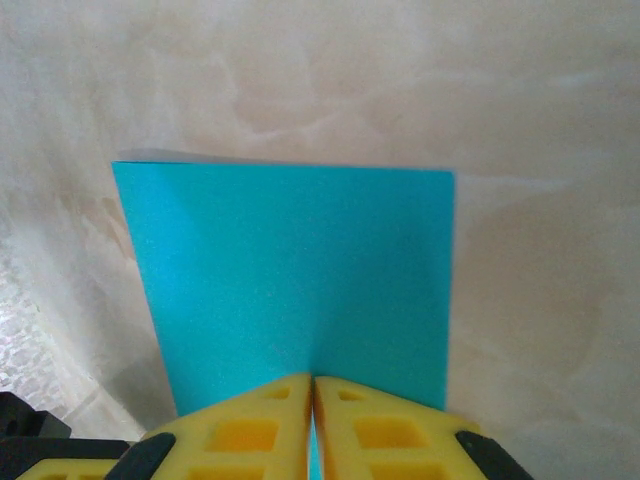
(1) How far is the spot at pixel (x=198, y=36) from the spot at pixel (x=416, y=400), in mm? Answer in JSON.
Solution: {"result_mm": 85}
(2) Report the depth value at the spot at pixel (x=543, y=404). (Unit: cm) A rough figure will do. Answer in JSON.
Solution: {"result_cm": 6}
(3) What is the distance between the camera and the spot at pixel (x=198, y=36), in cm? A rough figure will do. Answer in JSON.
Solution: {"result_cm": 8}
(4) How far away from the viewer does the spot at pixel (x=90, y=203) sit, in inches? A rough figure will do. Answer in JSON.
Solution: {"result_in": 5}
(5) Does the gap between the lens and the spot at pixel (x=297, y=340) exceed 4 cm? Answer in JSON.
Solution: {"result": true}
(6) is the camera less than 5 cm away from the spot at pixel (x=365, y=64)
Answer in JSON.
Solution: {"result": false}
